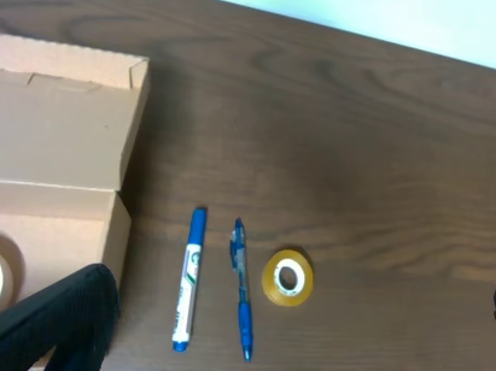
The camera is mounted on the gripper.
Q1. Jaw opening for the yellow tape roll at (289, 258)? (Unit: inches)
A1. 2.2 inches

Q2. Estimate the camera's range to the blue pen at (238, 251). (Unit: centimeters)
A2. 43.0 centimeters

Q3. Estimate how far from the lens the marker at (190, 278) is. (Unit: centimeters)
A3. 39.8 centimeters

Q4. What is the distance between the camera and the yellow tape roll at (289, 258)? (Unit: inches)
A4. 16.9 inches

